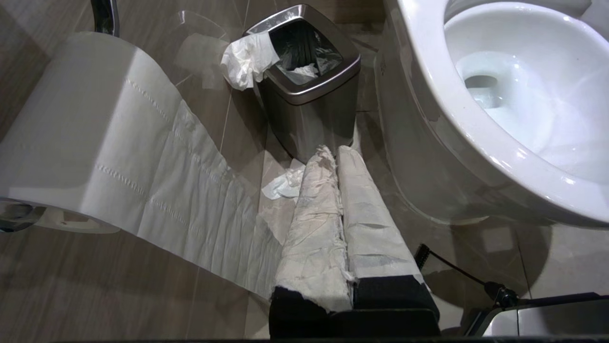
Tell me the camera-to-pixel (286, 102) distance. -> The depth is 58.4 cm.
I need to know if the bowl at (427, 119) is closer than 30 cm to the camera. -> no
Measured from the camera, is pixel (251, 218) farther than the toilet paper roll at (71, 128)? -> yes
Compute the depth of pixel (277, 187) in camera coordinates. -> It's roughly 80.8 cm from the lens.
